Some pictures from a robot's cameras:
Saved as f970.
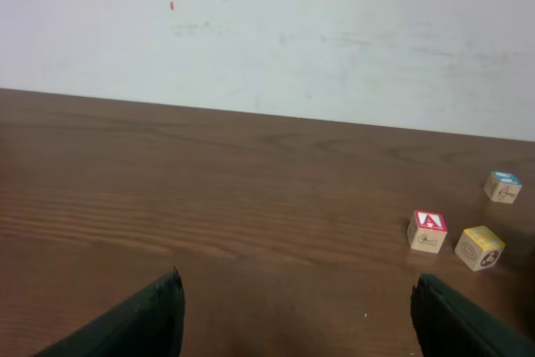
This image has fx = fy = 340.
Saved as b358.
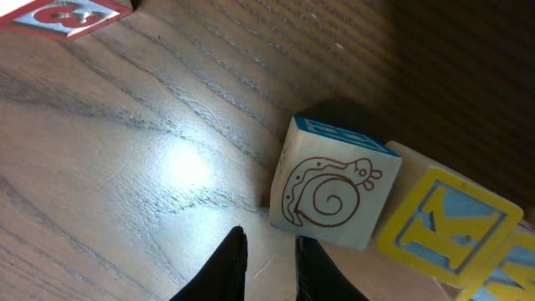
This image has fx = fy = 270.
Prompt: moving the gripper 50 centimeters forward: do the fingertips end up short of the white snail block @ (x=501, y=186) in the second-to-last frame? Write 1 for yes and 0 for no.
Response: 0

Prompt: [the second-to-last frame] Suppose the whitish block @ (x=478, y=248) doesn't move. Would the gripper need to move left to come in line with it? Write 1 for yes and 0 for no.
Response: 0

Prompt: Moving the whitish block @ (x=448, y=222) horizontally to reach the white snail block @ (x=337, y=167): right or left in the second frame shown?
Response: left

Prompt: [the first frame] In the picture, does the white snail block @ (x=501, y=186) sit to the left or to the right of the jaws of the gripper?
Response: right

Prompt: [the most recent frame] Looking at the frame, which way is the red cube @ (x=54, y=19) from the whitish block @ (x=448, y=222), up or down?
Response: up

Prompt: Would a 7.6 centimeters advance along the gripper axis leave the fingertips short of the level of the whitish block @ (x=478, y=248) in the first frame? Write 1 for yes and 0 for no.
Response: 1

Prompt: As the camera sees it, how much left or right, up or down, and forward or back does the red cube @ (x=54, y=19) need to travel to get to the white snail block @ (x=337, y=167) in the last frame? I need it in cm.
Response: right by 8.4 centimeters, down by 4.5 centimeters, back by 0.8 centimeters

